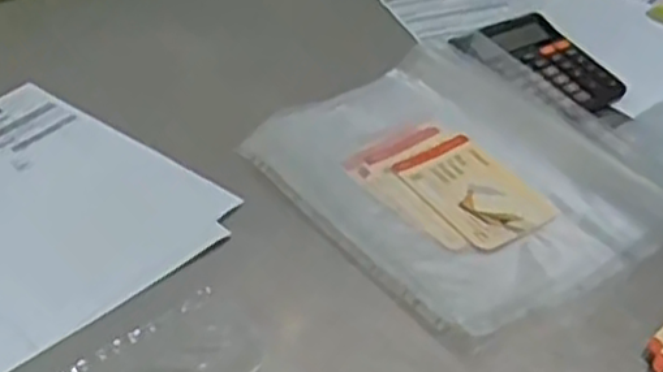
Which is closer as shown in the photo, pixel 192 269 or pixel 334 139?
pixel 192 269

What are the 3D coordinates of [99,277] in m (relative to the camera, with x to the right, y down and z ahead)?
(-0.181, 0.072, 0.701)

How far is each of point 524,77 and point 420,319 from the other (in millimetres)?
323

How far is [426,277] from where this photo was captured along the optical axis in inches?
26.86

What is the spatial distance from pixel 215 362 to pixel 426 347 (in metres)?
0.150

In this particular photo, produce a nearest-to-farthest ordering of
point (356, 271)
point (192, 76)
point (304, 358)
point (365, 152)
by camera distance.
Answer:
point (304, 358), point (356, 271), point (365, 152), point (192, 76)

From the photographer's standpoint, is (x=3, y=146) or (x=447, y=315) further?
(x=3, y=146)

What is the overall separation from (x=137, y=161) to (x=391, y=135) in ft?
0.766

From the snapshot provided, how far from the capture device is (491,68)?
876 millimetres

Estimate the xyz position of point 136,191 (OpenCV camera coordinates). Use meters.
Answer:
(-0.171, 0.005, 0.782)

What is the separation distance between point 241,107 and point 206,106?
0.174ft

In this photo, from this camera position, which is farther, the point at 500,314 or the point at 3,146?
the point at 3,146

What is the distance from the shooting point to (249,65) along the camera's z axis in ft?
4.016

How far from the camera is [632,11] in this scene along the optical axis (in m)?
0.993

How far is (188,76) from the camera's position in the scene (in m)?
1.256

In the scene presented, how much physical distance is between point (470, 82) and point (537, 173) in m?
0.133

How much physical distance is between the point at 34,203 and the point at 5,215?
0.082ft

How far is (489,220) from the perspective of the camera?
743 millimetres

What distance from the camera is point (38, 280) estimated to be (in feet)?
2.296

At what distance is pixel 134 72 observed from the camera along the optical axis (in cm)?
126.9

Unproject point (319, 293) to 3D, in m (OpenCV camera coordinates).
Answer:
(-0.009, 0.082, 0.678)

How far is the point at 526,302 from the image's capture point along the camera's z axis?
26.04 inches

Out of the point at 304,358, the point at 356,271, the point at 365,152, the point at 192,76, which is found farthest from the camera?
the point at 192,76
